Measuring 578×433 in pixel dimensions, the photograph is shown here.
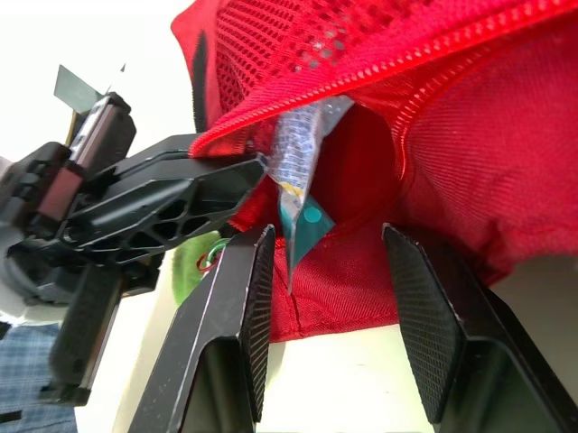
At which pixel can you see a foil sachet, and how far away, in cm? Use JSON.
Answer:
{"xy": [303, 171], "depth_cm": 9.8}

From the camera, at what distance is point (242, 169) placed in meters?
0.099

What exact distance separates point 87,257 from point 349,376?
9.8 cm

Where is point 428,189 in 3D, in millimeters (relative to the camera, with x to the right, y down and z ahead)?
(34, -7, 88)

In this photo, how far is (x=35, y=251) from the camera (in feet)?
0.392

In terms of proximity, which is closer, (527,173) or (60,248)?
(527,173)

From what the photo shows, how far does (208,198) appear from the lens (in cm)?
10.5

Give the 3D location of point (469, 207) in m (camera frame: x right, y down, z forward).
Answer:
(0.035, -0.002, 0.070)

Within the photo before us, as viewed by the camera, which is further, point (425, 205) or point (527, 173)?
point (425, 205)

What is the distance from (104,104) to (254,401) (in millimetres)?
137

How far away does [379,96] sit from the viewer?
74 mm

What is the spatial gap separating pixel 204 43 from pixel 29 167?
0.246 ft

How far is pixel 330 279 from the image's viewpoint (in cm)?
11.8

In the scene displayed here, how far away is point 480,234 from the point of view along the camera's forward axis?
70mm

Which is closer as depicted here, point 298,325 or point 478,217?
point 478,217

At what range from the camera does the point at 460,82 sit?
6.4 centimetres

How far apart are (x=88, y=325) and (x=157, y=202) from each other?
55 millimetres

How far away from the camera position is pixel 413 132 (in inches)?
3.14
